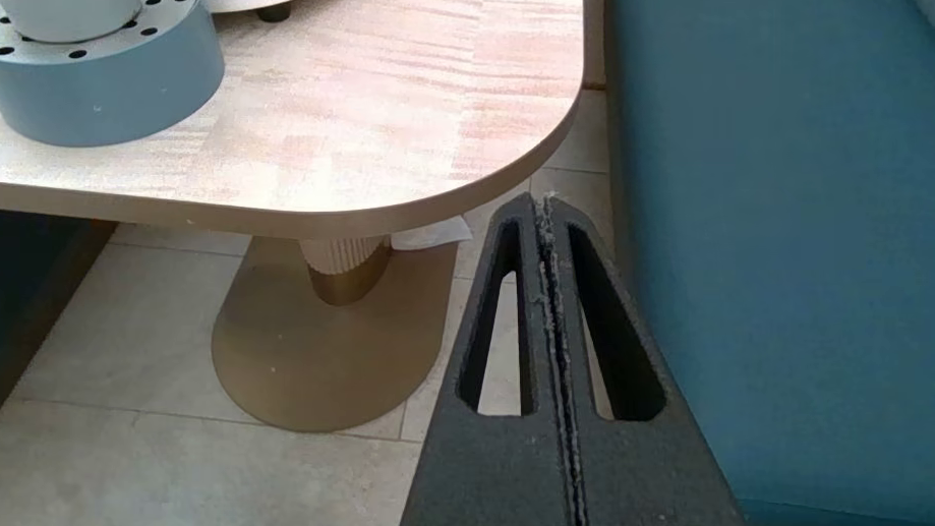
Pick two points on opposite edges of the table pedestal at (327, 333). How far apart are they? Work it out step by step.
True size ≈ 38.6 cm
Edges: (214, 325), (441, 341)
Apparent size = √((441 − 214)² + (341 − 325)²) = 228 px
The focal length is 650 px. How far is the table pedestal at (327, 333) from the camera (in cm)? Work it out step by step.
Depth = focal length × true size ÷ apparent size = 650 × 38.6 ÷ 228 = 110.0 cm
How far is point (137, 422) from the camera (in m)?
0.996
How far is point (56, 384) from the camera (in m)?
1.034
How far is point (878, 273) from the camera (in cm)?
66.0
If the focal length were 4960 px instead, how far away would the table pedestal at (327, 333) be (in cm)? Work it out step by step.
Depth = focal length × true size ÷ apparent size = 4960 × 38.6 ÷ 228 = 839.7 cm
